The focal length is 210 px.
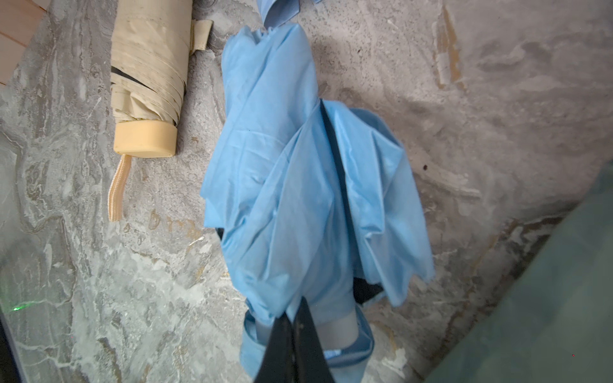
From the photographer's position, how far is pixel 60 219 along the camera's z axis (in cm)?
23.3

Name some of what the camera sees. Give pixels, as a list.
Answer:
- blue umbrella [291,185]

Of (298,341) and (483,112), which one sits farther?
(483,112)

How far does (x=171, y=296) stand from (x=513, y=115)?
253 millimetres

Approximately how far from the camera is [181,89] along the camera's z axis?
0.607 feet

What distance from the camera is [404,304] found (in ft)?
0.393

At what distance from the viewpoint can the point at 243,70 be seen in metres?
0.115

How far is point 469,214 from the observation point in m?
0.116

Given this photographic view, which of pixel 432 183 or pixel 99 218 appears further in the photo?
pixel 99 218

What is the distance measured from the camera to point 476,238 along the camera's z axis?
114mm

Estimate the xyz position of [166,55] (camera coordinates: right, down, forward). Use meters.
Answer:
(-0.104, -0.100, 0.172)

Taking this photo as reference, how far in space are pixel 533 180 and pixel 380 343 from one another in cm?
11.4

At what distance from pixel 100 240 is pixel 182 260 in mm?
105

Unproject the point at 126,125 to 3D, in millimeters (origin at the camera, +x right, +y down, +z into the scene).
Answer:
(-137, -48, 173)

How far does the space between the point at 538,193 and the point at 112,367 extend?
1.045 ft

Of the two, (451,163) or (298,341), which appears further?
(451,163)

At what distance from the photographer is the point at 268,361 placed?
6.5 cm

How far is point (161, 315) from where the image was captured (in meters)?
0.172
